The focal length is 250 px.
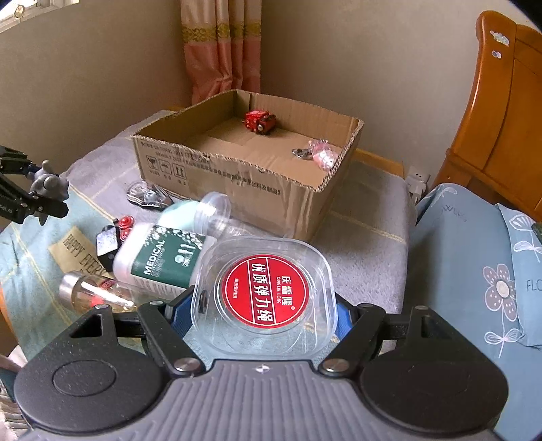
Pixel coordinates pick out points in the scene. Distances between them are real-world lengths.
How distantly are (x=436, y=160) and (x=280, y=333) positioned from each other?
3.144ft

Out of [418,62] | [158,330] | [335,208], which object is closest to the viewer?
[158,330]

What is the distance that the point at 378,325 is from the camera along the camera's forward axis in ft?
0.25

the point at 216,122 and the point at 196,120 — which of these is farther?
the point at 216,122

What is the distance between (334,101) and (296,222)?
80.1cm

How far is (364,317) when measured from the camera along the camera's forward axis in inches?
3.20

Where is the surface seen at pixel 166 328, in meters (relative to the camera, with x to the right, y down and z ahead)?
(-0.031, 0.031, 0.075)

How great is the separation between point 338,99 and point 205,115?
0.64 meters

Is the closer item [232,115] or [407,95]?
[232,115]

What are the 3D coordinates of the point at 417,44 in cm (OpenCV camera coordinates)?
(50.5, -61.0, 53.2)

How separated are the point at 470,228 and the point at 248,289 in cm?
61.9

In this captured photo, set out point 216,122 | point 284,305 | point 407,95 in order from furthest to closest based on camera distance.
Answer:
point 407,95, point 216,122, point 284,305

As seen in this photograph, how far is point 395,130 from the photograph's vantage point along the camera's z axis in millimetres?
778

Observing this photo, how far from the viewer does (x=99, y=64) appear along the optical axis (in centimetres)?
46.0

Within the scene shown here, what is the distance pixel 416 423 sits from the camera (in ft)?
0.10

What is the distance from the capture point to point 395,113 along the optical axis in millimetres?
739

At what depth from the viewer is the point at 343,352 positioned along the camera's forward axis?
0.06 m

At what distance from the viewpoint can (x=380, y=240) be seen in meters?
0.29

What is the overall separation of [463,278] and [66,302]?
60.7 cm

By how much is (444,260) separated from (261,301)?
467 millimetres

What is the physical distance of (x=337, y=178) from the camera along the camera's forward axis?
0.961 feet

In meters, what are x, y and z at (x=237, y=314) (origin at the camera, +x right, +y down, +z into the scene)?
(-0.011, 0.036, 0.107)

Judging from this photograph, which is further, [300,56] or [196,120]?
[300,56]
